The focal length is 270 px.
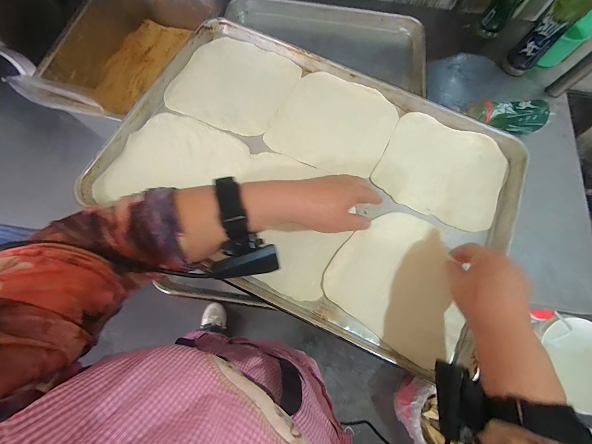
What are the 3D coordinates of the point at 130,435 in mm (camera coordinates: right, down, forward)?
(-106, 137, 171)

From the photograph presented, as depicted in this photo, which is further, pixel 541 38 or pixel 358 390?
pixel 358 390

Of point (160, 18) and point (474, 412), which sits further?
point (160, 18)

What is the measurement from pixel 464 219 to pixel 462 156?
4.51 inches

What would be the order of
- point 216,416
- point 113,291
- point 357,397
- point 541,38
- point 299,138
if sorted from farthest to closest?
point 357,397, point 541,38, point 299,138, point 113,291, point 216,416

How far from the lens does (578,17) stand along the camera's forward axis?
1.825ft

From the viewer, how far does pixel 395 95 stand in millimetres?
460

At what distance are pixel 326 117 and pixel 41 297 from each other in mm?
425

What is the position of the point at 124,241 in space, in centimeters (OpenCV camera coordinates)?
(-15.1, 1.8, 23.7)

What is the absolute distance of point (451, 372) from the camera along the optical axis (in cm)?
28.2

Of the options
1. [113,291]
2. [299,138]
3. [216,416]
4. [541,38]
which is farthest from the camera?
[541,38]

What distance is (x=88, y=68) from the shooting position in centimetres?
54.7

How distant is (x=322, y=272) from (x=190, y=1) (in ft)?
2.145

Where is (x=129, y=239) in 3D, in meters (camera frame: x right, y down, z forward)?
(-0.148, 0.016, 0.239)

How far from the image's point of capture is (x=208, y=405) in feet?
0.714

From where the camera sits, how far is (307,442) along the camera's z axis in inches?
9.70

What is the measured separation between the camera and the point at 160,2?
0.598 m

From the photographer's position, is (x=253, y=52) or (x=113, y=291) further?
(x=253, y=52)

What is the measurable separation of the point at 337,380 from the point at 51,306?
4.227ft

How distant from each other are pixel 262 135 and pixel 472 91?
58.4 centimetres

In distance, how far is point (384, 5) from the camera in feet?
2.665

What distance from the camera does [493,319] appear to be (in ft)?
0.890

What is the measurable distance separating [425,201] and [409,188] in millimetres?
32
